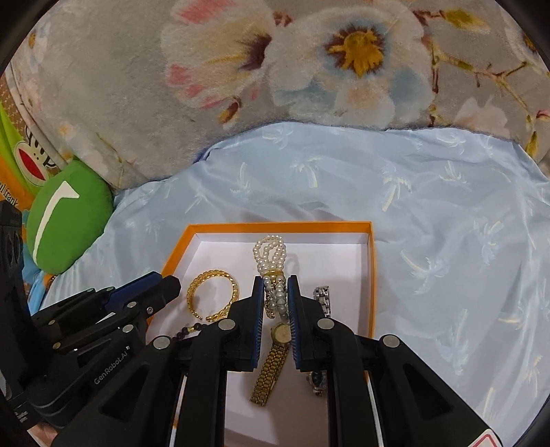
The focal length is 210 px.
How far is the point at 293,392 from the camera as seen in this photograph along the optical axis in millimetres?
127

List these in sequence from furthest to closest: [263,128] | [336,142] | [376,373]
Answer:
[263,128], [336,142], [376,373]

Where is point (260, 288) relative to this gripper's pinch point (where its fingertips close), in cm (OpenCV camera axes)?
(-0.9, -0.8, -2.4)

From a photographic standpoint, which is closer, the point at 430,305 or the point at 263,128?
the point at 430,305

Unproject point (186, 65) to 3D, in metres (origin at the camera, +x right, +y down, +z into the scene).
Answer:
(-0.120, -0.223, 0.202)

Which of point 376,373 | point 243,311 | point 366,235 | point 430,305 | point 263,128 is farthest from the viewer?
point 263,128

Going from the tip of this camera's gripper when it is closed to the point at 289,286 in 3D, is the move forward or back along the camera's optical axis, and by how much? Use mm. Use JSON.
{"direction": "back", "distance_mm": 20}

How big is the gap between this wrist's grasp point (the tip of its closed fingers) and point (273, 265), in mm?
16

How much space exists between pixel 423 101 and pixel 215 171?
321mm

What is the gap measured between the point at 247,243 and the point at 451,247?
0.702ft

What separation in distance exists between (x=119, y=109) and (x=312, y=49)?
32.7cm

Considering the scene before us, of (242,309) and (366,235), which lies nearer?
(242,309)

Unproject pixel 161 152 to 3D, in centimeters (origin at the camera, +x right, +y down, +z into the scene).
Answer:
(-22.1, -15.2, 34.8)

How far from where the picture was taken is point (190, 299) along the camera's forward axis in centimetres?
20.7

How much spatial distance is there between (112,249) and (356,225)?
392mm

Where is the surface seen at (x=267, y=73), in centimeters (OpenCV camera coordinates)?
(-1.1, -19.9, 21.6)

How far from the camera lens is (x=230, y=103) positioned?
261 millimetres

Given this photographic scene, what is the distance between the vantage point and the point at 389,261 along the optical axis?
0.568ft

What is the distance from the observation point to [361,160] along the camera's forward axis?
21.6 cm

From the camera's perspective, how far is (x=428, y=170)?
7.42 inches

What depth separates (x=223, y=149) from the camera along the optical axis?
31.0 cm

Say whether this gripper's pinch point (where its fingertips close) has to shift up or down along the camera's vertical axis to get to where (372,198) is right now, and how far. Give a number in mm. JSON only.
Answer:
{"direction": "up", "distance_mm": 69}

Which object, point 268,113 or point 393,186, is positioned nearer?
point 393,186

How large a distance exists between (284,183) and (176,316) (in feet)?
0.628

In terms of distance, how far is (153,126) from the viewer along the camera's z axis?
296mm

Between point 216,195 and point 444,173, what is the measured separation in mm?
293

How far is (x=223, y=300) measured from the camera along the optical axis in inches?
7.76
